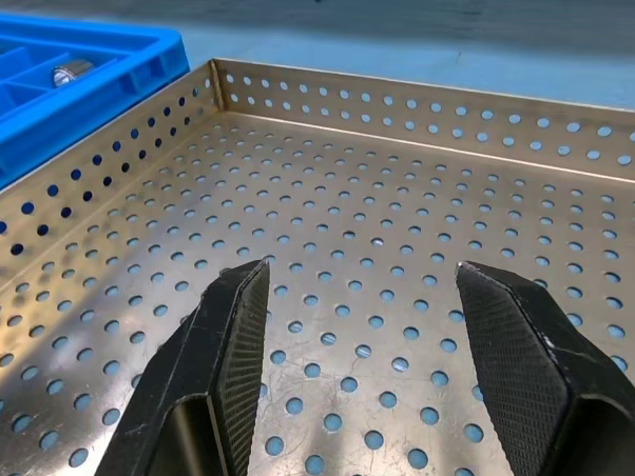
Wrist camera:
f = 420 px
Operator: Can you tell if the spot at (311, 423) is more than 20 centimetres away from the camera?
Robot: No
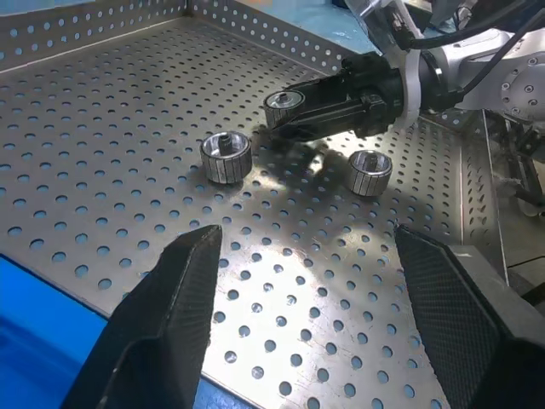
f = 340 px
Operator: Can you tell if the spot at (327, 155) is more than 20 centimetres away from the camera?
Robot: Yes
